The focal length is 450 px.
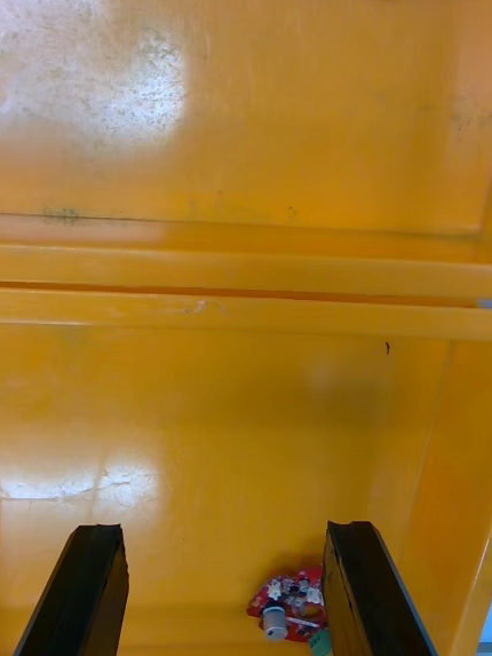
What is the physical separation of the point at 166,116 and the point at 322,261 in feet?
0.355

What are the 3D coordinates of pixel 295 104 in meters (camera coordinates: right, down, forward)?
(0.025, -0.111, 0.223)

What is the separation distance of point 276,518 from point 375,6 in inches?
11.69

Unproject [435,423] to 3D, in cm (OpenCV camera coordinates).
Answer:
(12.1, 6.1, 29.2)

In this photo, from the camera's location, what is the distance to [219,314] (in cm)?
18.5

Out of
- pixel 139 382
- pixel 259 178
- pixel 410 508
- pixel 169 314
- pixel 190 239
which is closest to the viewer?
pixel 169 314

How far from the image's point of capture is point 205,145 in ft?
0.735

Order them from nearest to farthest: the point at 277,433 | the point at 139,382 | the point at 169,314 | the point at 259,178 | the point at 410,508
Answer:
the point at 169,314
the point at 259,178
the point at 139,382
the point at 277,433
the point at 410,508

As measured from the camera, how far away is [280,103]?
0.222 metres

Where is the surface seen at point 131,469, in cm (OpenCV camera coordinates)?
(-7.2, 8.8, 27.7)

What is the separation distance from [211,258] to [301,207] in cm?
8.1

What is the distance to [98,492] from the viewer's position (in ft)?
0.917

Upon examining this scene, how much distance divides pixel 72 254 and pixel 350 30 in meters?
0.170

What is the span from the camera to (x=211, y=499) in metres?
0.291

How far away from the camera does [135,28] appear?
8.01 inches

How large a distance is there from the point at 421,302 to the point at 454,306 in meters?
0.015

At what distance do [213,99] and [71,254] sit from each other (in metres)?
0.107

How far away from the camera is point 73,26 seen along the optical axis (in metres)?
0.200

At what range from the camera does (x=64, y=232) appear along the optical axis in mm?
207

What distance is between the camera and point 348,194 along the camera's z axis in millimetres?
240

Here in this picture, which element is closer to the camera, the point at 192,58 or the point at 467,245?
the point at 192,58

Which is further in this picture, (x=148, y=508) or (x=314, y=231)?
(x=148, y=508)

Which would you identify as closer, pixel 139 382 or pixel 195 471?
pixel 139 382
